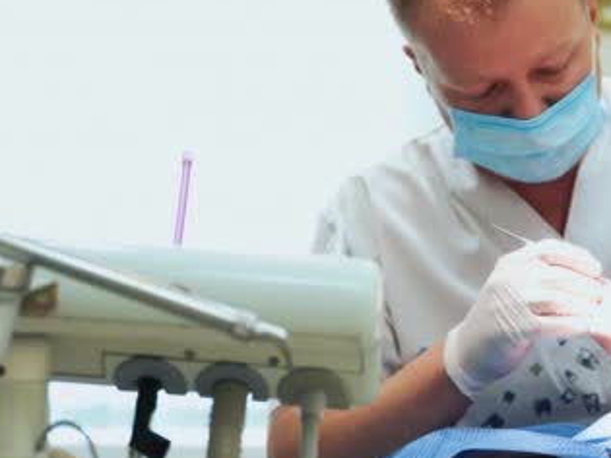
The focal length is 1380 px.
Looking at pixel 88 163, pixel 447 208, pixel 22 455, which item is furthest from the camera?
pixel 88 163

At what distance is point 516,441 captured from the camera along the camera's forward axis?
4.53 ft

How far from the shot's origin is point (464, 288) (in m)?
1.78

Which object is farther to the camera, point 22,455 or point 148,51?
point 148,51

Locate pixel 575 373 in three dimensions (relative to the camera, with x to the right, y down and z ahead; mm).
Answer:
(334, 179, 1688)

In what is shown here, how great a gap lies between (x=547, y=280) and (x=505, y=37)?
297mm

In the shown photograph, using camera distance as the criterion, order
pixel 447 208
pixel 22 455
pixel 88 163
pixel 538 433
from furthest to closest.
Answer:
pixel 88 163, pixel 447 208, pixel 538 433, pixel 22 455

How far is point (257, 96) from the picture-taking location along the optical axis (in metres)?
3.00

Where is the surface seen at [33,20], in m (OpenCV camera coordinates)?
(-0.57, -0.44, 2.96)

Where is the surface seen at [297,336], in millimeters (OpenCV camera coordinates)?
(-5, 78, 997)

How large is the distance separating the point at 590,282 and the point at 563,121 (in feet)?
0.84

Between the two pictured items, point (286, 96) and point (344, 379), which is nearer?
point (344, 379)

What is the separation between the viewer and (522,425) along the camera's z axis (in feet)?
5.53

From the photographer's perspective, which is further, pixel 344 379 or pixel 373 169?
pixel 373 169

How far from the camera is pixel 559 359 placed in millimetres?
1692

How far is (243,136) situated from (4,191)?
1.67 feet

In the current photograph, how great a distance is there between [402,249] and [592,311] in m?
0.38

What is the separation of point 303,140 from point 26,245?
2121 mm

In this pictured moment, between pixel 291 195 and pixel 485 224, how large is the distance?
1215 mm

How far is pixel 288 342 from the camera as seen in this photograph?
0.97 meters

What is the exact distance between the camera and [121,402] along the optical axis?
9.36 feet

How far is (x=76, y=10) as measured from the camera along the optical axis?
9.75 ft

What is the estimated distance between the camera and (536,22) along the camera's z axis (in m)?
1.56
